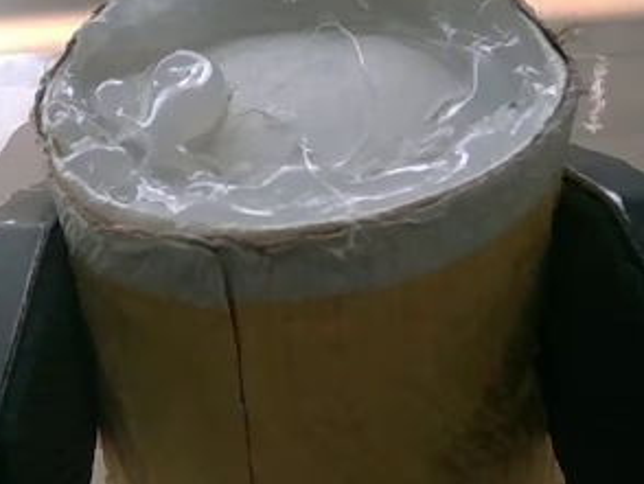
What is the distance between the camera and the spot at pixel (581,320), in cm? Leave out the unit.

7.9

Depth to the spot at pixel (106,347), please. I need it in cm. Leave out the unit.

7.9

What's the camera's distance to the spot at pixel (209,476), in cm? Leave out the unit.

8.1

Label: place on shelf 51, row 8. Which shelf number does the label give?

The label gives shelf 51.

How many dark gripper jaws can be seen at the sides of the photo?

Two dark gripper jaws can be seen.

From where this photo was taken, how far away is the spot at (299,309), in cm? Leave out the unit.

6.9

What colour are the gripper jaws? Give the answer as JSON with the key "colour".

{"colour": "black"}

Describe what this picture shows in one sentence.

A close-up of a yellowish-brown cylindrical object with a pale band around its rim and a shiny, whitish translucent top, sitting between two dark gripper jaws.

